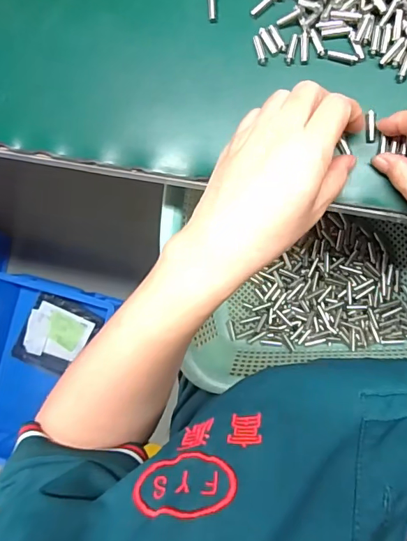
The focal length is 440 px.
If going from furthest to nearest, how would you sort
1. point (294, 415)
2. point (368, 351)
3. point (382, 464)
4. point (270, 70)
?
point (368, 351) > point (270, 70) > point (294, 415) > point (382, 464)

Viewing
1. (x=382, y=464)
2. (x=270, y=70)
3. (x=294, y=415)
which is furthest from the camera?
(x=270, y=70)

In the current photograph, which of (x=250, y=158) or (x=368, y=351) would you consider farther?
(x=368, y=351)

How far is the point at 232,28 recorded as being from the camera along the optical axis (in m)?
0.309

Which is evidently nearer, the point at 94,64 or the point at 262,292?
the point at 94,64

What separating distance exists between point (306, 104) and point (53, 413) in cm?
25.8

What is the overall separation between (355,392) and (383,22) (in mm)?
246

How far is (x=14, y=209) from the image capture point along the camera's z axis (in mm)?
1125

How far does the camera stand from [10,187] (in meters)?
1.117

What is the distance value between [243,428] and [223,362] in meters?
0.185

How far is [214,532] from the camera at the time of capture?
7.73 inches

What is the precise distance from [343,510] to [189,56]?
29.6 cm

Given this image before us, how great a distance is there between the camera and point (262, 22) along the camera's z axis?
0.995 ft

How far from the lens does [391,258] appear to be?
1.344 feet

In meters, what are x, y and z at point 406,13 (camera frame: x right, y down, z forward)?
(0.139, -0.175, 0.275)

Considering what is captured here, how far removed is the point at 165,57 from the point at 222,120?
6.5 cm

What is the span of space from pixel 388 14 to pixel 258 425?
27.8 centimetres

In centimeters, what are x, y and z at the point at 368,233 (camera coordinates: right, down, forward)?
(16.1, -3.6, 41.1)

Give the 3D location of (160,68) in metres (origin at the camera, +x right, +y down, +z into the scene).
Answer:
(-0.030, -0.149, 0.319)

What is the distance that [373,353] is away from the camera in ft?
1.341

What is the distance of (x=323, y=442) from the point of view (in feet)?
0.704

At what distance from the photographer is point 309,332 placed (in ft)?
1.396

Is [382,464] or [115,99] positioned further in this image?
[115,99]
